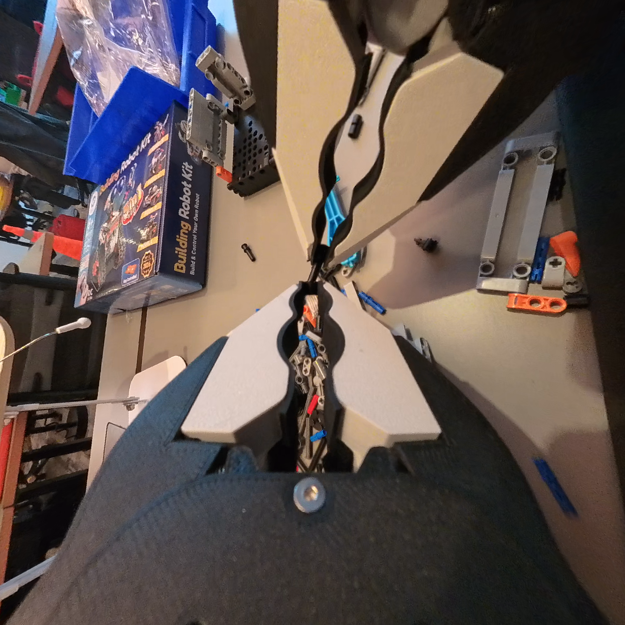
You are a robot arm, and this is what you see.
[request] Which of the spot at x=68, y=259 and the worktop at x=507, y=372 is the camera farther from?
a) the worktop at x=507, y=372
b) the spot at x=68, y=259
[reply] b
[request] What distance is there between the spot at x=128, y=199 and the worktop at x=507, y=372?
a) 18.2 inches
b) 9.2 inches
[reply] a
[request] Any idea how far the spot at x=525, y=462 is from the spot at x=42, y=115?
a) 171.1 inches
b) 277.9 inches
[reply] a
